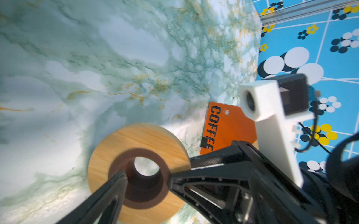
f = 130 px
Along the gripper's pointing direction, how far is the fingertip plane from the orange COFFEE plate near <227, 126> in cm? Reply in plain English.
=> The along-axis distance from the fingertips to the orange COFFEE plate near <227, 126> works out to 14.1cm.
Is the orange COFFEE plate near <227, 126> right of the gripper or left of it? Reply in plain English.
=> Compared with the jaws, the orange COFFEE plate near <227, 126> is off to the right.
